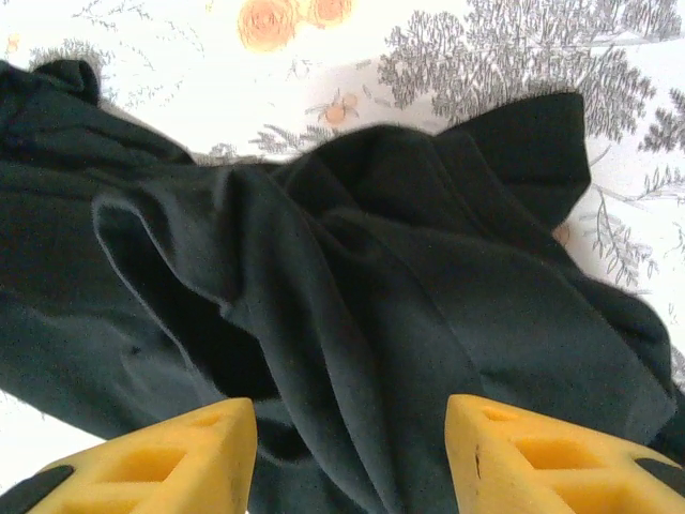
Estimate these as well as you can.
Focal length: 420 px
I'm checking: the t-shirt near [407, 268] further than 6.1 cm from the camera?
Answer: yes
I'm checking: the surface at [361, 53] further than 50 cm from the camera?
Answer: no
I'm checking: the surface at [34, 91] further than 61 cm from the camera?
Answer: no
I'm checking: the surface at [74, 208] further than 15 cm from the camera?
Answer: yes
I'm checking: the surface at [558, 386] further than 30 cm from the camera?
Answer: no
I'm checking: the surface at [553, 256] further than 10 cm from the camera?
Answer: yes
